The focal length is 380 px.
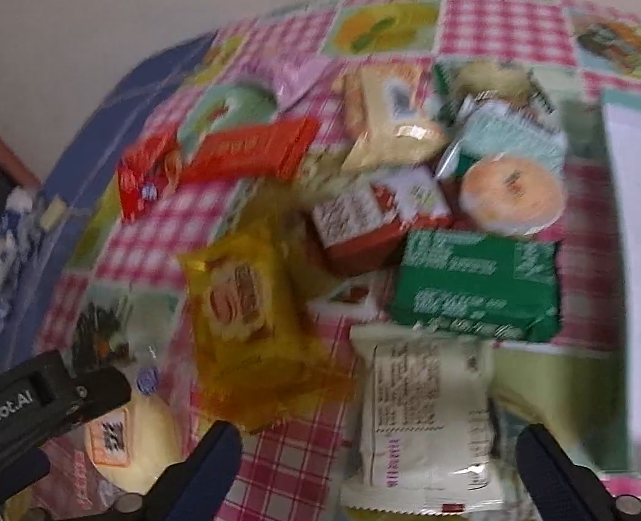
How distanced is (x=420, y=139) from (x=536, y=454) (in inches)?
6.93

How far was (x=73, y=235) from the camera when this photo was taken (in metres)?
0.339

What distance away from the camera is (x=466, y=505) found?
0.379 ft

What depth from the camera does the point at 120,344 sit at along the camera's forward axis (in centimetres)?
23.5

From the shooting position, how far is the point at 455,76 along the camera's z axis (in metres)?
0.232

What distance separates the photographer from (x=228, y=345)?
6.27 inches

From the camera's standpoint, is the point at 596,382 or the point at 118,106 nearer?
the point at 596,382

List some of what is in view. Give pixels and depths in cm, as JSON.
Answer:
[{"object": "yellow packet", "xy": [245, 311], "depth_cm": 16.5}, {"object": "orange jelly cup", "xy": [510, 191], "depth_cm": 15.3}, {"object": "small red box", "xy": [356, 231], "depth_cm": 18.3}, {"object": "green packet", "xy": [473, 280], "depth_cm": 14.8}, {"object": "white snack packet", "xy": [424, 422], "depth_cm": 13.2}]

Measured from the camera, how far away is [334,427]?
0.161 meters

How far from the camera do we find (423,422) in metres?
0.132

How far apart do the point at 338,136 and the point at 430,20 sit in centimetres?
18.6

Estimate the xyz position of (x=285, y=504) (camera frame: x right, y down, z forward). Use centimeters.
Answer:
(-2.0, 11.0, 14.8)

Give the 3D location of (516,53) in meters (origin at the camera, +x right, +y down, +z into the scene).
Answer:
(0.156, -0.186, 0.260)

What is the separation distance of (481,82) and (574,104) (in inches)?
2.97

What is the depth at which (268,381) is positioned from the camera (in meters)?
0.159

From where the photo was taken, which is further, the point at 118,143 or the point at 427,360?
the point at 118,143

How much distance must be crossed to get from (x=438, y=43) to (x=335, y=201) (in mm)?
215

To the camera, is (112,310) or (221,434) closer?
(221,434)
